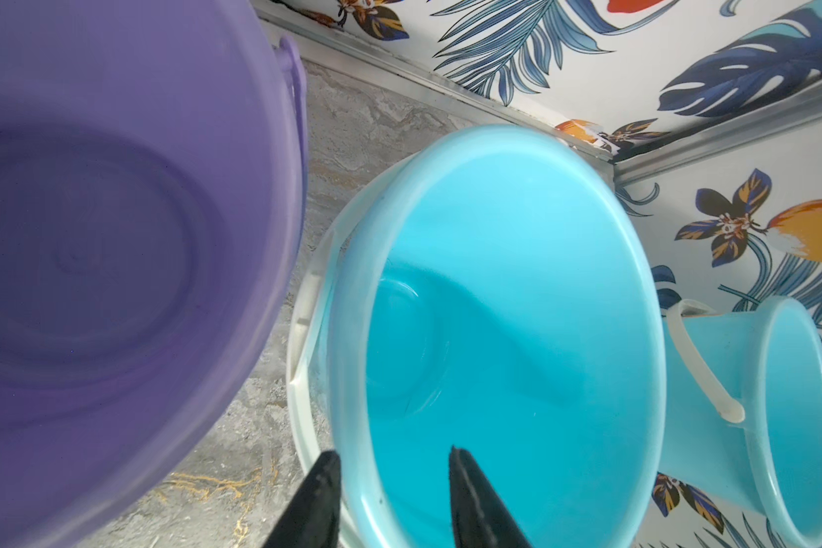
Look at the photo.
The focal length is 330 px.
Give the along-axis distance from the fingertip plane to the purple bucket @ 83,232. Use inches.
5.9 in
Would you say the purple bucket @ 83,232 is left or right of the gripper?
left
